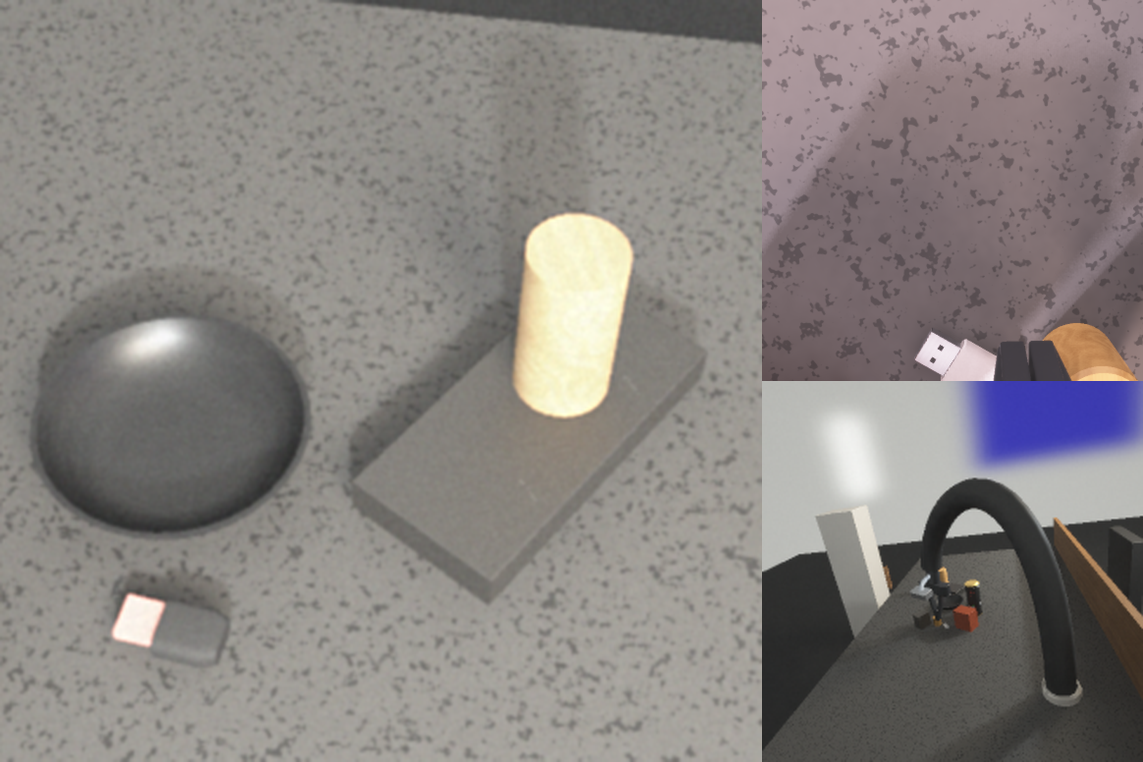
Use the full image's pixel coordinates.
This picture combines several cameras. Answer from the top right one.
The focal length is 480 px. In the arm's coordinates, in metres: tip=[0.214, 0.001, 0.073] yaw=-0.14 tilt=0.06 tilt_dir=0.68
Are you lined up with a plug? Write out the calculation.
Plug: at (959, 364)
Where the gripper would land: (1014, 326)
Gap right in the image ≈ -0.020 m
Gap up in the image ≈ -0.010 m
Image right, in the arm's axes = (cos(yaw), sin(yaw)) = (cos(-0.14), sin(-0.14)) = (0.990, -0.140)
Image up, in the arm's axes = (-sin(yaw), cos(yaw)) = (0.140, 0.990)
Move = gap right * image right + gap up * image up = -0.020 * (0.990, -0.140) + (-0.010) * (0.140, 0.990) = (-0.021, -0.007) m
New position = tip + move = (0.214, 0.001) + (-0.021, -0.007) = (0.193, -0.006) m
Length of the move = sqrt((-0.021)^2 + (-0.007)^2) = 0.022 m
Lined up (within 0.02 m)? 0.022 >= 0.02, so no
